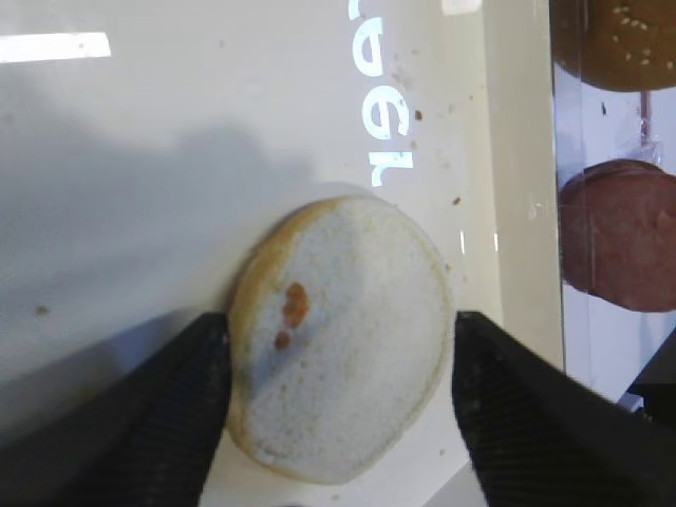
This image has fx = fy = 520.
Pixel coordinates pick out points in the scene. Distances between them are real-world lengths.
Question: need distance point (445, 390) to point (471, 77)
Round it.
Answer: about 5 inches

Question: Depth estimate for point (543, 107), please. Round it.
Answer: about 8 inches

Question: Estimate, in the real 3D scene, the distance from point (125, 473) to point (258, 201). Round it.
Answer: about 3 inches

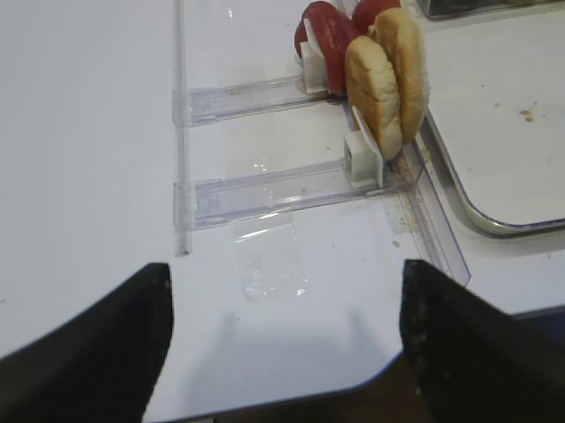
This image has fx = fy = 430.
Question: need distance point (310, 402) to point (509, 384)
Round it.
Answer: about 8 inches

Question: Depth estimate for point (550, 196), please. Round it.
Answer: about 12 inches

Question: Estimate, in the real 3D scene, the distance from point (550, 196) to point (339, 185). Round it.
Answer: about 6 inches

